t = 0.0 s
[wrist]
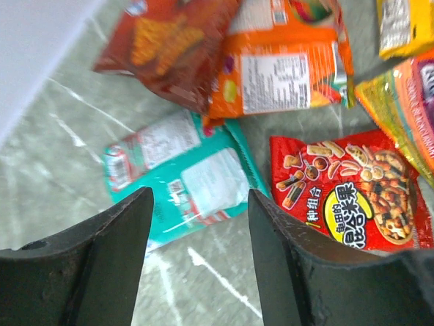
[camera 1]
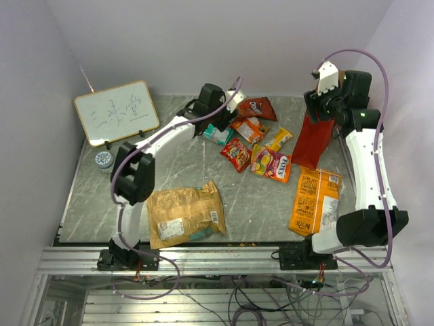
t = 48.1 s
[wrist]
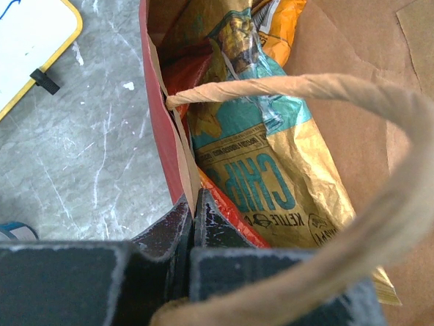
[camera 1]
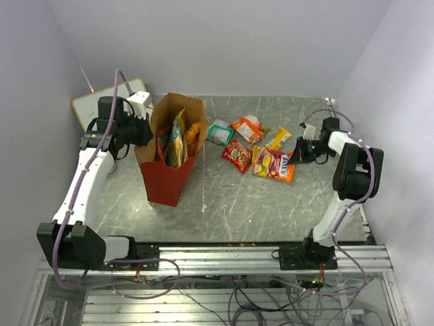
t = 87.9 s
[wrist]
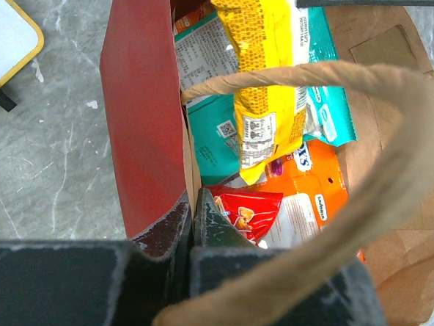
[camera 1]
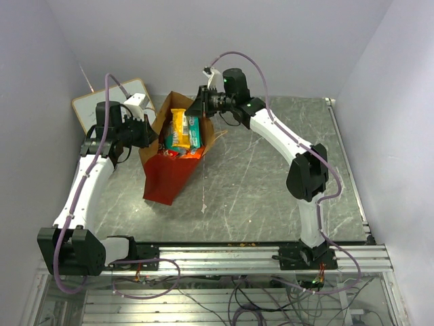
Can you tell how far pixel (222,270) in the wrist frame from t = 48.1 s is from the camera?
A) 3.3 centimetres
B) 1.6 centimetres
A) 3.3 centimetres

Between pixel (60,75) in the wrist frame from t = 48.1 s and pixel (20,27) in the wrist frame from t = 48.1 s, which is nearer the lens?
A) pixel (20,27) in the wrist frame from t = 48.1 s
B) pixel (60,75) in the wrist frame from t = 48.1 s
A) pixel (20,27) in the wrist frame from t = 48.1 s

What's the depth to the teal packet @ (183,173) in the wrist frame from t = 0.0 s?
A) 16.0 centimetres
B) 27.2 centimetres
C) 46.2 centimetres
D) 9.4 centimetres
B) 27.2 centimetres

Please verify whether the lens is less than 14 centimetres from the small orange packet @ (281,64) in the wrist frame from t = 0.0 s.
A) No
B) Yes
A) No

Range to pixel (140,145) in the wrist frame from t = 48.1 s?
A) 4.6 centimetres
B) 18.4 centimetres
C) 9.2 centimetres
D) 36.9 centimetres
D) 36.9 centimetres

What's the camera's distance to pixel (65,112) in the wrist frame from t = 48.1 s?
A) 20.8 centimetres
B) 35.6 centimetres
B) 35.6 centimetres

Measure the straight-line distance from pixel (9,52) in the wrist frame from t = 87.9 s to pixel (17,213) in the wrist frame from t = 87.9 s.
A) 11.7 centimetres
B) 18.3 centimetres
B) 18.3 centimetres

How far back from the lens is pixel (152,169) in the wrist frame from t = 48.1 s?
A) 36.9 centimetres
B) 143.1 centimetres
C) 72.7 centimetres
A) 36.9 centimetres

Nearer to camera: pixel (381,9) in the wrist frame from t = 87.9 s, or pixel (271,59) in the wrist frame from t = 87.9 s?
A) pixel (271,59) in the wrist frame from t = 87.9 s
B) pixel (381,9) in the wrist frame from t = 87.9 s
A) pixel (271,59) in the wrist frame from t = 87.9 s

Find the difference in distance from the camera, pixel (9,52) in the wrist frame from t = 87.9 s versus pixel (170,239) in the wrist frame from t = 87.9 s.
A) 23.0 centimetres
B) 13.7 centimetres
A) 23.0 centimetres

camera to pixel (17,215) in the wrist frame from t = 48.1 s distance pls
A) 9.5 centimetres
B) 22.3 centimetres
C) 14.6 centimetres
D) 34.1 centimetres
D) 34.1 centimetres

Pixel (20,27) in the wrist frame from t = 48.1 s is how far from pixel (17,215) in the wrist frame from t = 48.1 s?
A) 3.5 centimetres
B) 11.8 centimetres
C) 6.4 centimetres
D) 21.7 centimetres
D) 21.7 centimetres

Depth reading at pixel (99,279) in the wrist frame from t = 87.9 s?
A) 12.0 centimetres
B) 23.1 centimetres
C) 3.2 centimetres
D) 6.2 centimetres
C) 3.2 centimetres

